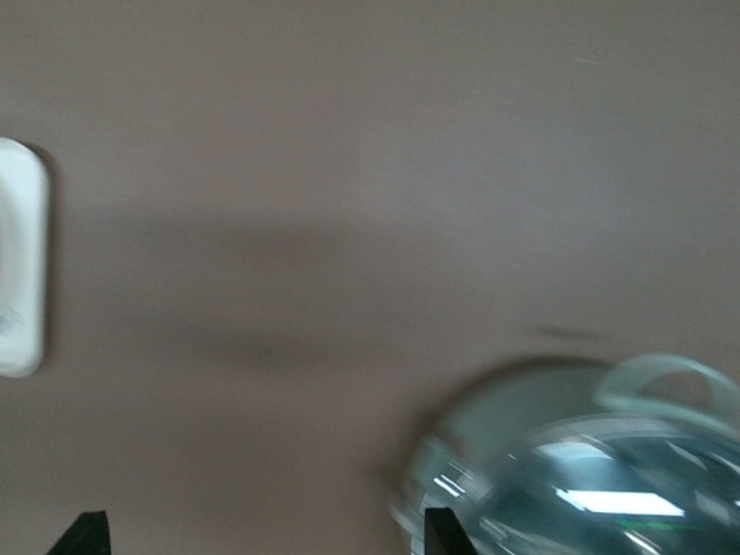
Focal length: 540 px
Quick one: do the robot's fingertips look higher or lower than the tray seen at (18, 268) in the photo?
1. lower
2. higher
1

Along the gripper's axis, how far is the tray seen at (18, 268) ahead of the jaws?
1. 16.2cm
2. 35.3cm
2

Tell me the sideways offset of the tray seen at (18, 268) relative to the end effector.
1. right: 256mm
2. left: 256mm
2

